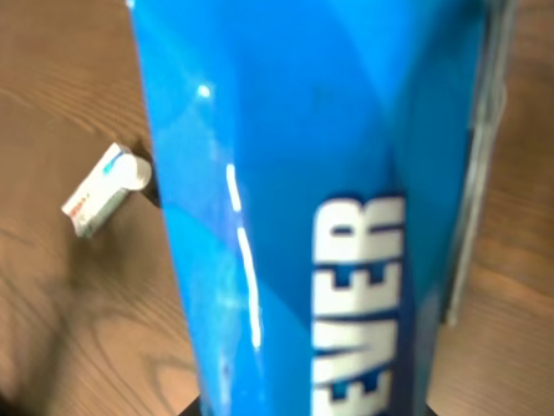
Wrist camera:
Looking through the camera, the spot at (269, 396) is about 5.4 centimetres away.
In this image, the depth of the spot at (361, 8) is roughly 5.2 centimetres.
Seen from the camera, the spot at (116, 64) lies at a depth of 59.9 centimetres.
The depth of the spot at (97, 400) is 49.7 centimetres.
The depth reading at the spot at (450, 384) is 32.8 centimetres.
